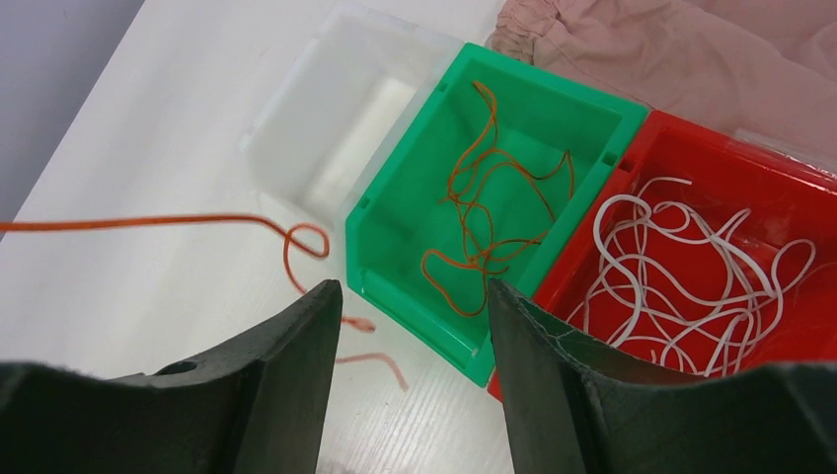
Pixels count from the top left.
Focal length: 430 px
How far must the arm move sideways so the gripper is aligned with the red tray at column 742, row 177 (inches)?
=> 7 in right
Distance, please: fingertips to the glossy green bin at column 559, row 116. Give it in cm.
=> 17 cm
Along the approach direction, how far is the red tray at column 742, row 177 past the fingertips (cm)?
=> 8 cm
